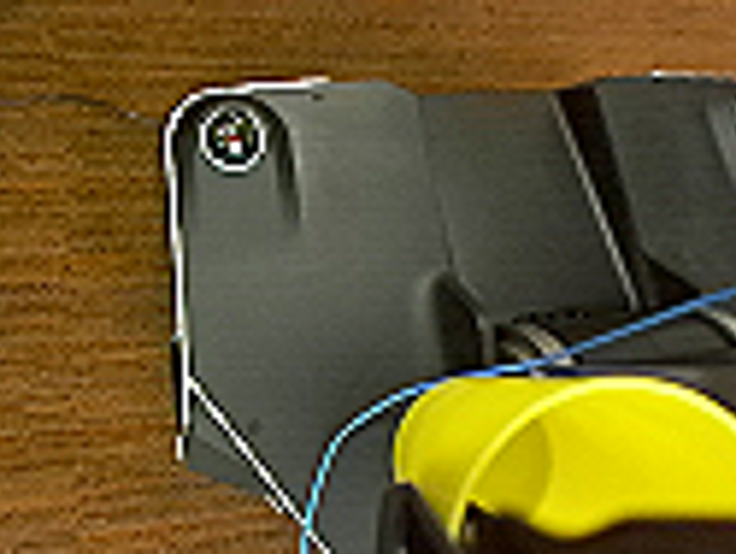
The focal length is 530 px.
Comparing the spot at [150, 32] with the spot at [668, 403], the object at greater depth is the spot at [150, 32].
Of the two, the spot at [403, 126] and the spot at [97, 215], the one nearest the camera is the spot at [403, 126].
The spot at [97, 215] lies at a distance from the spot at [403, 126] of about 0.43 m.
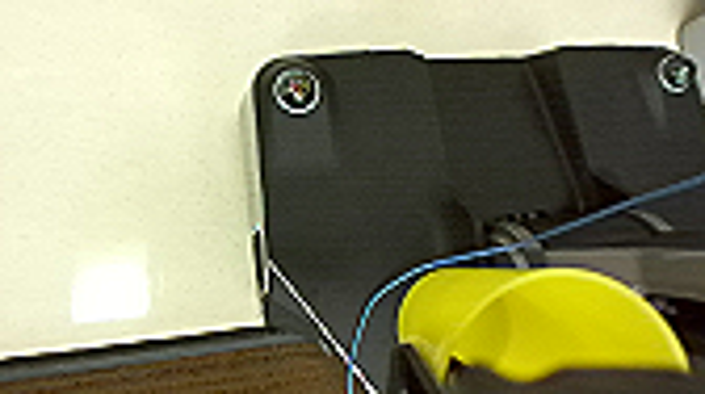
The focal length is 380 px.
Comparing the spot at [123, 354] with the spot at [291, 261], the object at greater depth is the spot at [123, 354].
The spot at [169, 119] lies at a distance from the spot at [123, 354] of about 0.43 m.
